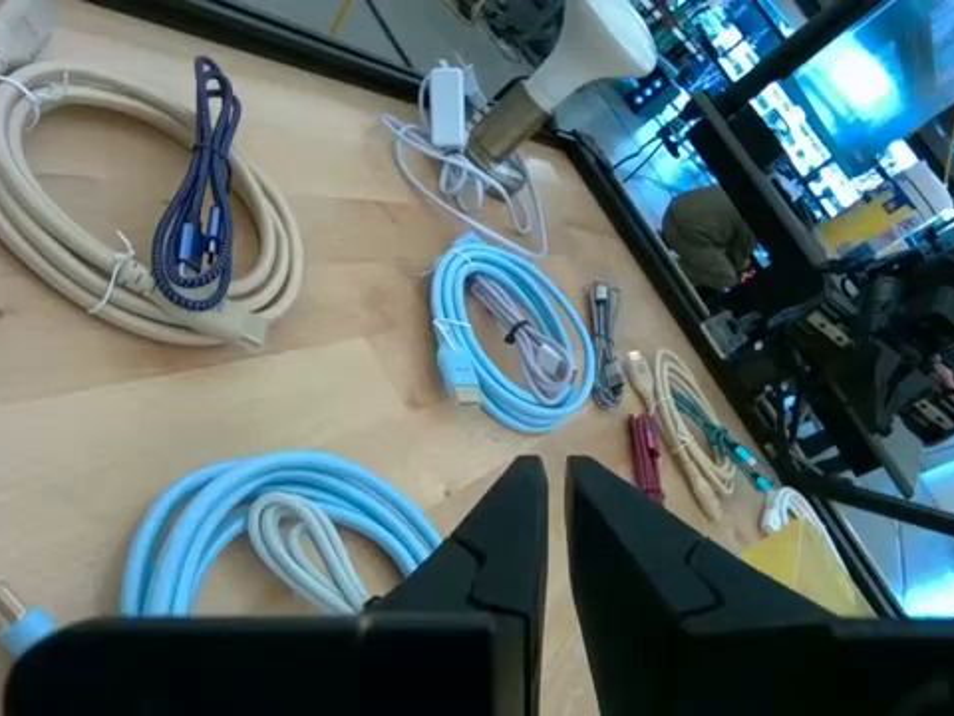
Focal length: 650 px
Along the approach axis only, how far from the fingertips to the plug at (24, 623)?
3.5 cm
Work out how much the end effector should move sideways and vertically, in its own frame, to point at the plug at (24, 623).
Left: 13.1 cm; down: 6.4 cm
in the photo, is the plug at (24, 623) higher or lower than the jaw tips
Lower
